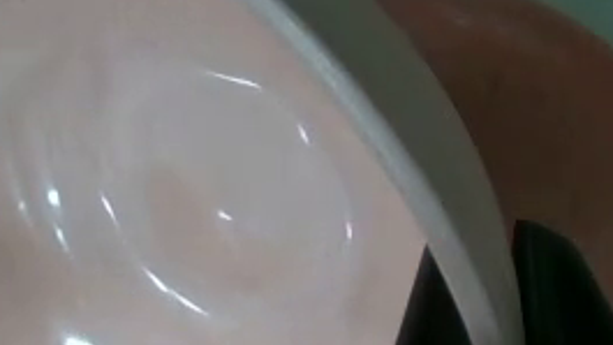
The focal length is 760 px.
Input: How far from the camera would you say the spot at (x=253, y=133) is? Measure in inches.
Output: 5.7 inches
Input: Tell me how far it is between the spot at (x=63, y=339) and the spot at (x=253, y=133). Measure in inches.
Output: 2.6 inches
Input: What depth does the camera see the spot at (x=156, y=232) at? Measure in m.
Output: 0.163 metres
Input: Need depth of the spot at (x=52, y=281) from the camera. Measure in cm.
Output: 17.2 centimetres
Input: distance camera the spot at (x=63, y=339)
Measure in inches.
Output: 6.8 inches
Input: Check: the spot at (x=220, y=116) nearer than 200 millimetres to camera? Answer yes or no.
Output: Yes
